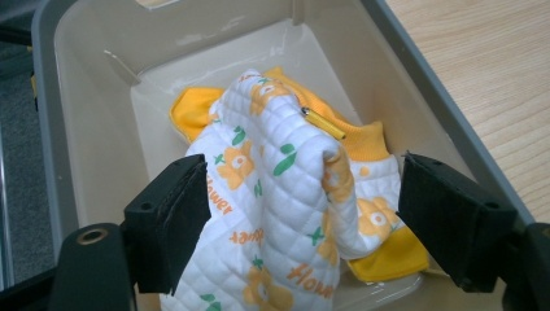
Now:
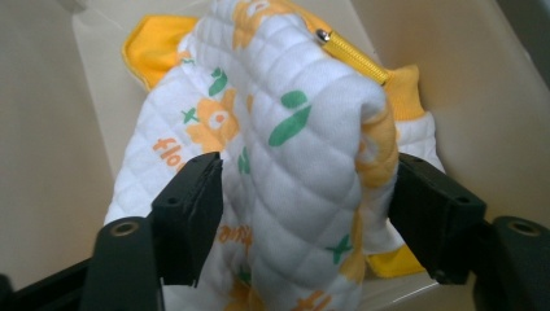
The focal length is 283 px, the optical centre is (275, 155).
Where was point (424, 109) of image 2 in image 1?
[389, 152]
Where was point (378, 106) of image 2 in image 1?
[333, 152]
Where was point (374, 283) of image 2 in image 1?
[359, 289]
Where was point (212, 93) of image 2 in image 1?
[234, 143]
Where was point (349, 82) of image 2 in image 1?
[317, 139]
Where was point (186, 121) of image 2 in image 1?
[216, 163]
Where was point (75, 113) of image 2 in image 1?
[132, 158]
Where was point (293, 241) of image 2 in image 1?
[288, 231]
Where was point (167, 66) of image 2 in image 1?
[202, 124]
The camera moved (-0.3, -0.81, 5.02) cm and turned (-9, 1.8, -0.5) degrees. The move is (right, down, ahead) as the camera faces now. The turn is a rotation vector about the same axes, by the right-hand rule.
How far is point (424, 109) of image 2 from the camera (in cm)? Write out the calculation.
In image 1: (389, 152)
Lens distortion: small
Corrected for the turn = (389, 152) rotated by (9, -1.8, 0.5) degrees = (380, 108)
Parallax in x = 380 - 424 = -44 px
Pixels from centre = 380 - 275 = 105 px
Depth = (focal length × move right - pixels from centre × move ahead) / parallax = (283 × (-0.3) - 105 × 5.02) / (-44) = (-84.9 - 527.1) / (-44) = -612 / (-44) = 13.9 cm
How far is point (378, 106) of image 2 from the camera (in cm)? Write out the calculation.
In image 1: (333, 152)
Lens distortion: small
Corrected for the turn = (333, 152) rotated by (9, -1.8, 0.5) degrees = (325, 108)
Parallax in x = 325 - 378 = -53 px
Pixels from centre = 325 - 275 = 50 px
Depth = (focal length × move right - pixels from centre × move ahead) / parallax = (283 × (-0.3) - 50 × 5.02) / (-53) = (-84.9 - 251) / (-53) = -335.9 / (-53) = 6.3 cm
